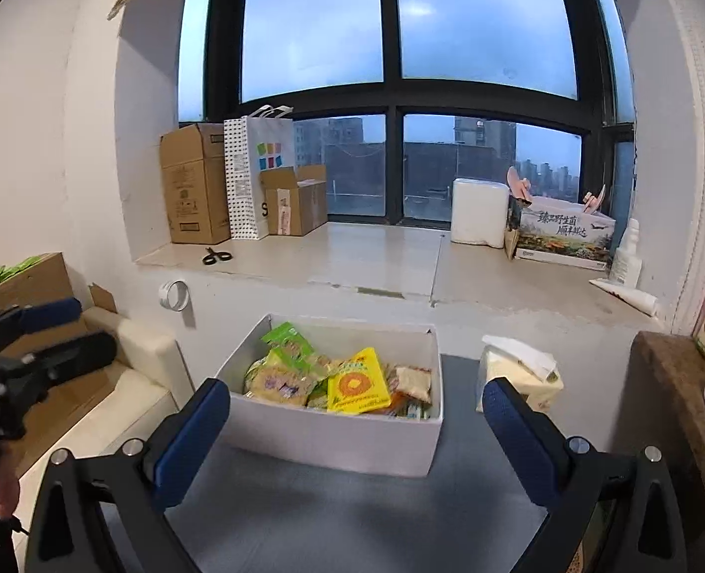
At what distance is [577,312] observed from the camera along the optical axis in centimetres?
47.3

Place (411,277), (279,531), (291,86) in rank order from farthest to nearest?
(291,86)
(411,277)
(279,531)

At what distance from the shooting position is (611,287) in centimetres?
53.2

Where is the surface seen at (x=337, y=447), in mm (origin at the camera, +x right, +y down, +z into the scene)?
(-18, 194, 332)

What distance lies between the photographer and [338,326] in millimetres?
500

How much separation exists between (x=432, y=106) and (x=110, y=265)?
4.151 feet

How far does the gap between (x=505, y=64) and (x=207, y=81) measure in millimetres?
1162

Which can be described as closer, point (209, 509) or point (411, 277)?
point (209, 509)

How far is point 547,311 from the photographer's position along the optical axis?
0.48 metres

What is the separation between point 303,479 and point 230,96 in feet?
4.51

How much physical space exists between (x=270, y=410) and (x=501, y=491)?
31.7cm

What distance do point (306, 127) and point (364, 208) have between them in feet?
1.28

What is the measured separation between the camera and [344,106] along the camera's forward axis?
37.30 inches

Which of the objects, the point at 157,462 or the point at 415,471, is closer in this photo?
the point at 157,462

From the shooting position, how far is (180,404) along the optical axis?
2.905ft

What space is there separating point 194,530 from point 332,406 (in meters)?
0.26

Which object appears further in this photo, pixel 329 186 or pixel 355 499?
pixel 329 186

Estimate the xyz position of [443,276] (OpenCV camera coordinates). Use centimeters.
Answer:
(19.3, -2.2, 63.1)

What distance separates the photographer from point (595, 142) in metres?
0.69

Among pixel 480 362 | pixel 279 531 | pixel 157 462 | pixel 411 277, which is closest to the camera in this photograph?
pixel 157 462

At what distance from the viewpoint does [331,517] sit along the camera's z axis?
0.29 meters

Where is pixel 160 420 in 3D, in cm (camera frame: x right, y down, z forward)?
(-62.7, 43.3, 78.3)

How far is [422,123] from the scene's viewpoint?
932 millimetres
